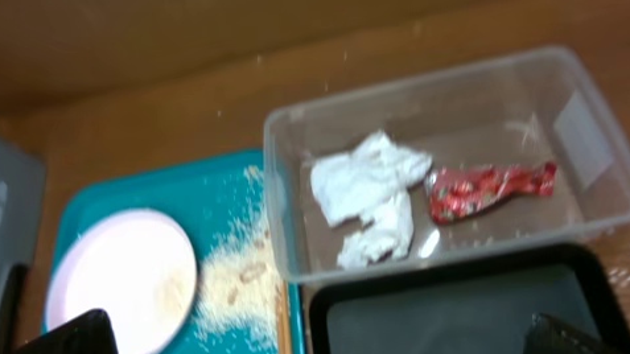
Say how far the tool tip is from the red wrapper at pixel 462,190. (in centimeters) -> about 38.3 cm
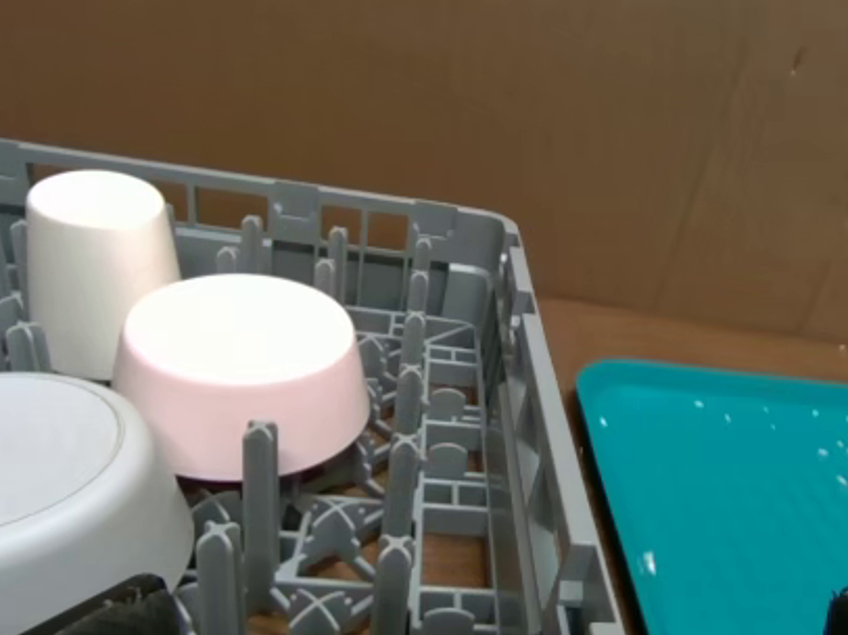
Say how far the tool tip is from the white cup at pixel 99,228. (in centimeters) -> about 28.8 cm
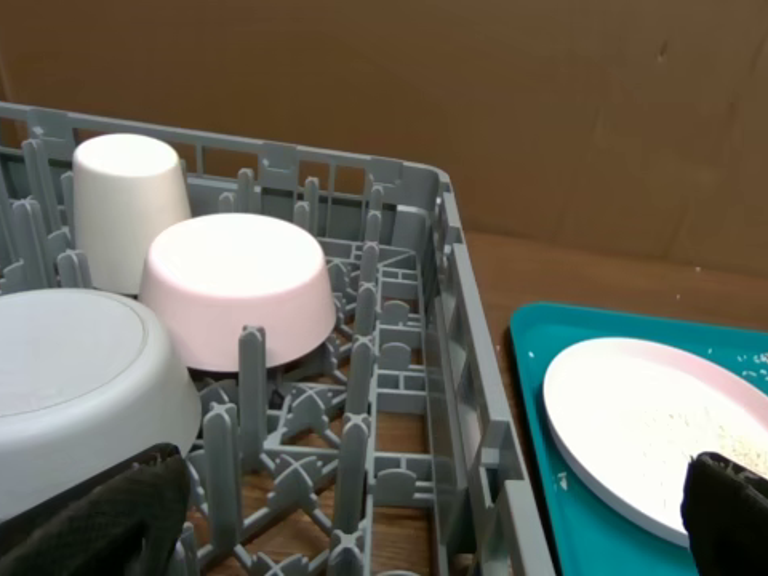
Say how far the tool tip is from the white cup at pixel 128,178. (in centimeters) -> about 28.9 cm
